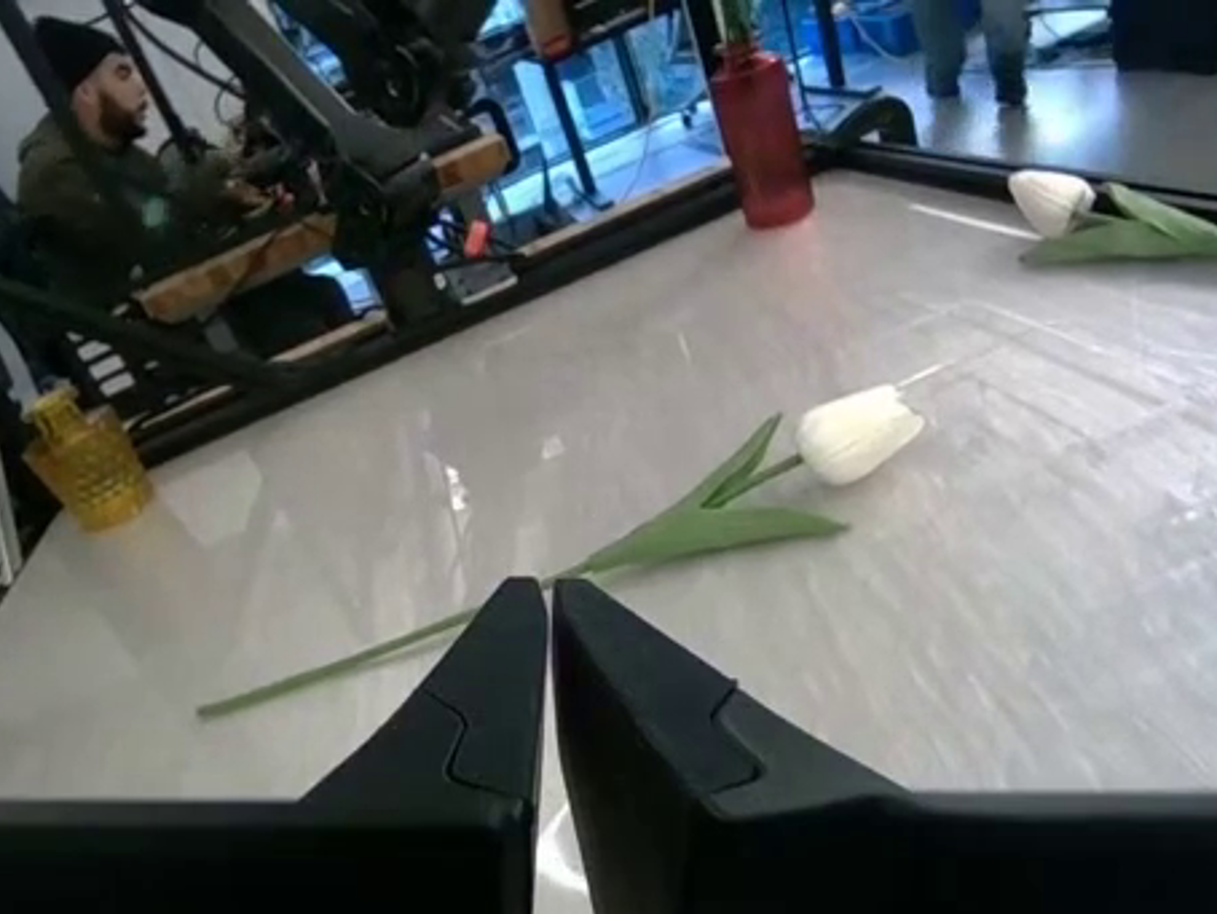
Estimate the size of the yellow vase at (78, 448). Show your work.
True size ≈ 10.8 cm
Edge pixels: (38, 400), (135, 515)
Apparent size = √((135 - 38)² + (515 - 400)²) = 150 px
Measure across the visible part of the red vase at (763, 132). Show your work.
True size ≈ 5.1 cm
Edge pixels: (724, 141), (797, 126)
Apparent size = √((797 - 724)² + (141 - 126)²) = 75 px
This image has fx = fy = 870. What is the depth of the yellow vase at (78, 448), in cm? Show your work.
Depth = focal length · true size / apparent size = 870 · 10.8 / 150 = 62.6 cm
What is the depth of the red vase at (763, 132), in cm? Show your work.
Depth = focal length · true size / apparent size = 870 · 5.1 / 75 = 59.2 cm
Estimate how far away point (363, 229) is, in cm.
68.7
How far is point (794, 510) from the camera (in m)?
0.36
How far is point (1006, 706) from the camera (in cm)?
24.6
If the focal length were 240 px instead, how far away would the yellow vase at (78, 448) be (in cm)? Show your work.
Depth = focal length · true size / apparent size = 240 · 10.8 / 150 = 17.3 cm
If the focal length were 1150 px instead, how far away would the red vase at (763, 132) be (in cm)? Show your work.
Depth = focal length · true size / apparent size = 1150 · 5.1 / 75 = 78.2 cm
